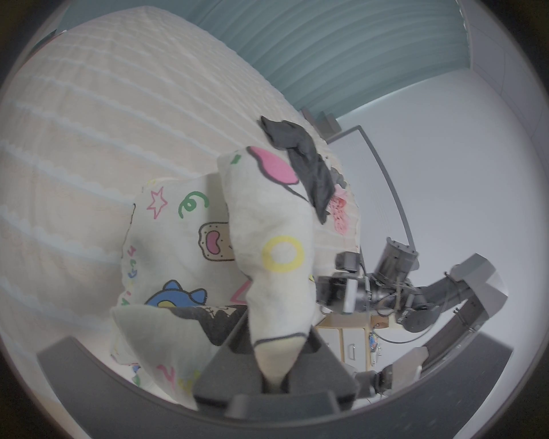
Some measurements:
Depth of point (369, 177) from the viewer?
116.3 cm
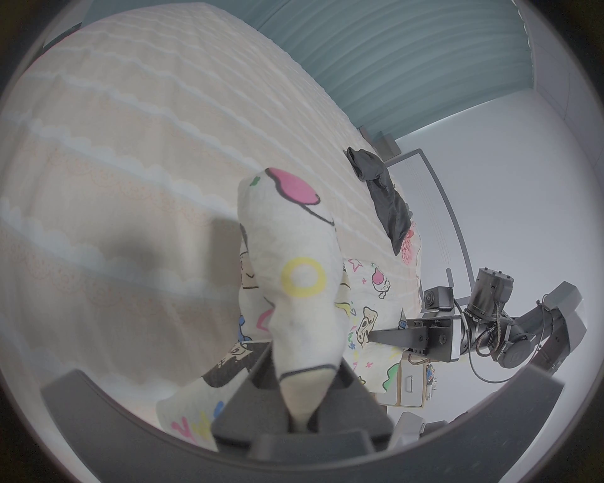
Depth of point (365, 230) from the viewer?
43.8 cm
